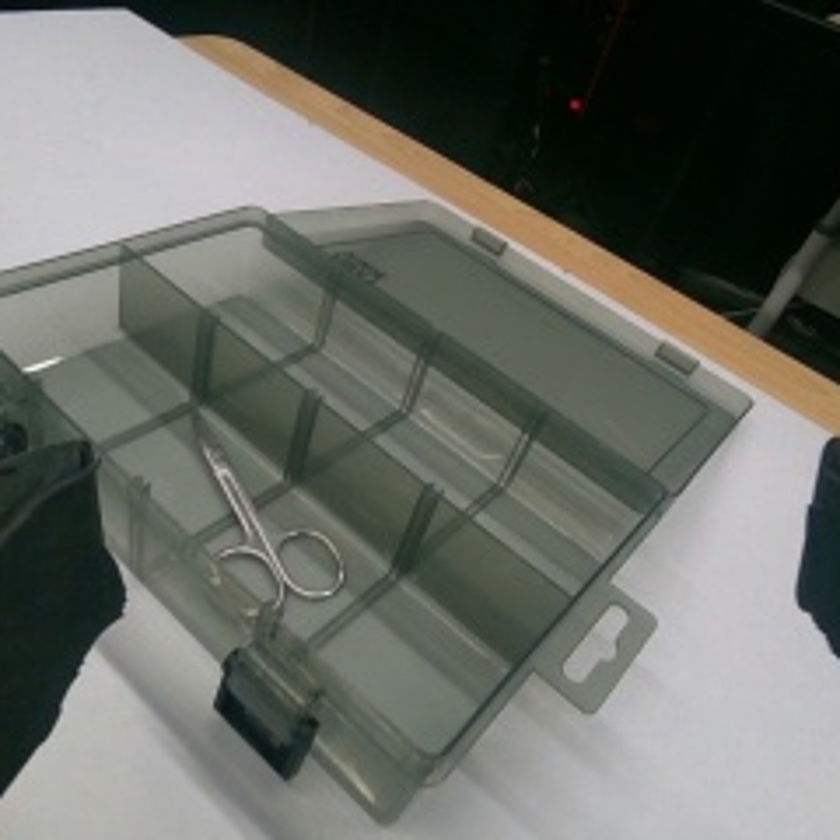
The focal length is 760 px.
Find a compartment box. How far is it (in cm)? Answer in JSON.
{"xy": [407, 383], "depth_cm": 29.5}
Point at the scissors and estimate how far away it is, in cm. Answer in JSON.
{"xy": [257, 551], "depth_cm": 23.1}
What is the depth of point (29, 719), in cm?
7.4
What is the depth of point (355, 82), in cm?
164.2
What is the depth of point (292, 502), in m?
0.251
